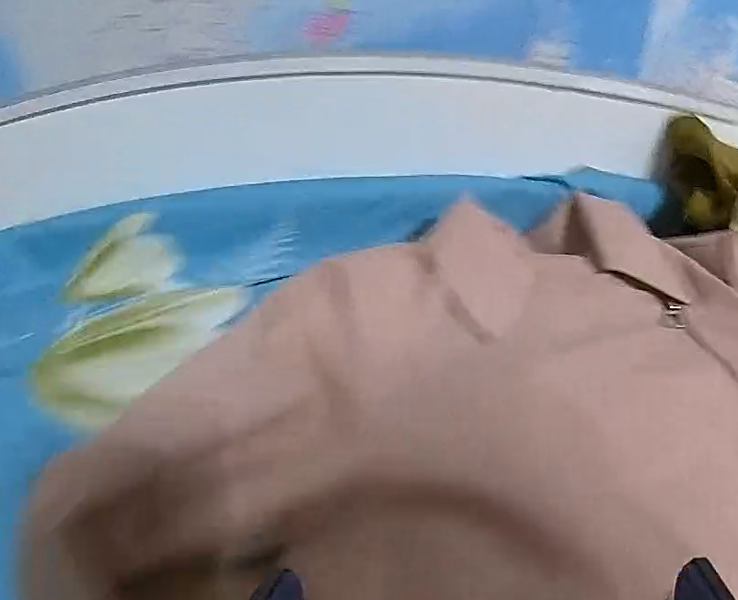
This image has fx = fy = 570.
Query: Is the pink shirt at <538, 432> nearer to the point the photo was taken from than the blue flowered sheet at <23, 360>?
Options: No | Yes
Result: Yes
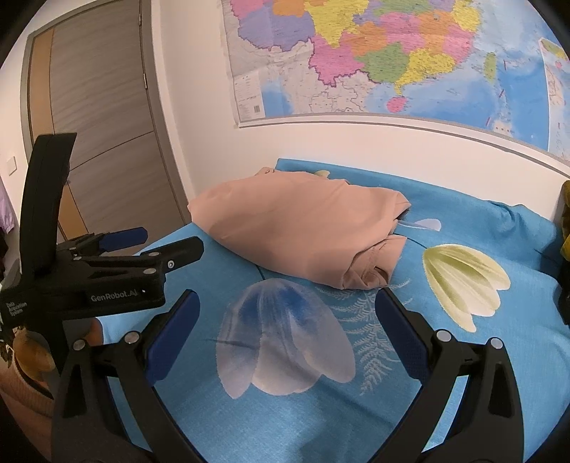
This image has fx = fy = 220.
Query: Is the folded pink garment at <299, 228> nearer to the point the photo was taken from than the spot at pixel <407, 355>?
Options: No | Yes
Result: No
